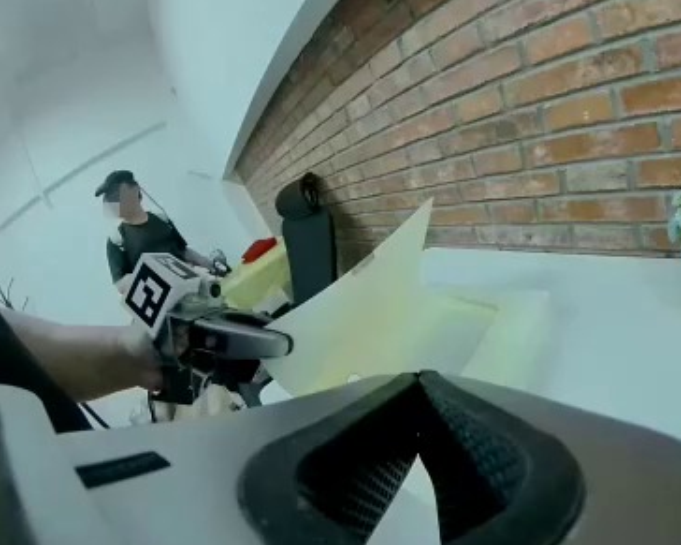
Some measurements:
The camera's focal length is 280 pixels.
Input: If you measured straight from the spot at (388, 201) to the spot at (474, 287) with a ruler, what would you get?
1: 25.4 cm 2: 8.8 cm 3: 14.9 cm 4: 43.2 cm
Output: 4
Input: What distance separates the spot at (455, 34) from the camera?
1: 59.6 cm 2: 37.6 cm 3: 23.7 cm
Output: 2
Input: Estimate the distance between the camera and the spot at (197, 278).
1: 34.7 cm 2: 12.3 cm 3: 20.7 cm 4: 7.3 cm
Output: 1
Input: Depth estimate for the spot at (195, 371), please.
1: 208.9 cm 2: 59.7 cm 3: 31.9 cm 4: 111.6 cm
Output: 3
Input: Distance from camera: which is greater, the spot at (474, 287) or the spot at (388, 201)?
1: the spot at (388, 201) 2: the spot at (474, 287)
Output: 1
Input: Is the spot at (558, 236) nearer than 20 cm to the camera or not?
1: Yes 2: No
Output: 2
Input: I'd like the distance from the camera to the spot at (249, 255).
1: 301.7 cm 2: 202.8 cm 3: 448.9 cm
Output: 2
